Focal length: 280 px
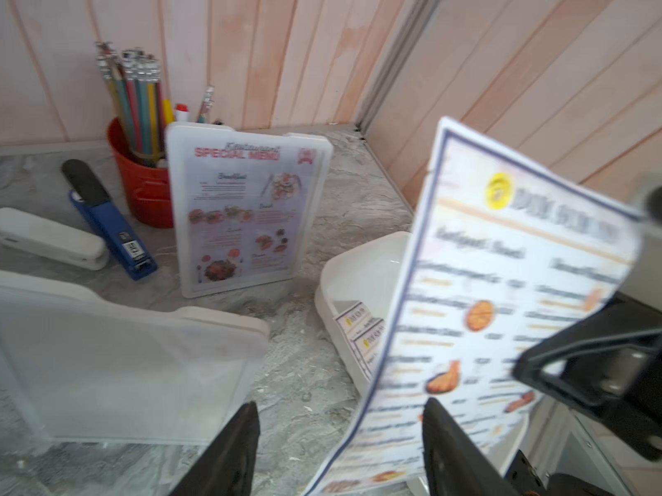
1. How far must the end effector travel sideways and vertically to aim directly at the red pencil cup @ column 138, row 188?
Move 24.4 centimeters to the left and 0.2 centimeters up.
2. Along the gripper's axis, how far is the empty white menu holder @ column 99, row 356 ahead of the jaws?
Estimated 7.3 centimeters.
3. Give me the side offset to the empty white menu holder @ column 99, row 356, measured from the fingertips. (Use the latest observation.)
15.9 centimeters to the left to line up with the empty white menu holder @ column 99, row 356.
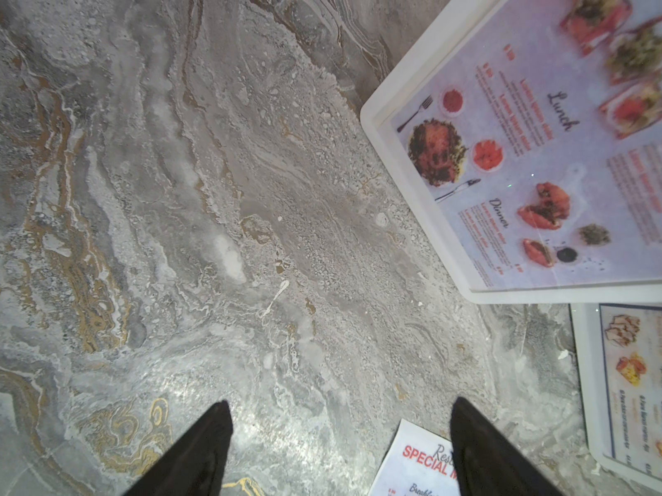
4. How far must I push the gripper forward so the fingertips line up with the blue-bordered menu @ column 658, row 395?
8.5 centimeters forward.
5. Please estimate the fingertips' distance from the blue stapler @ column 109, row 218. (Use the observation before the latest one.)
Something like 37.8 centimeters.
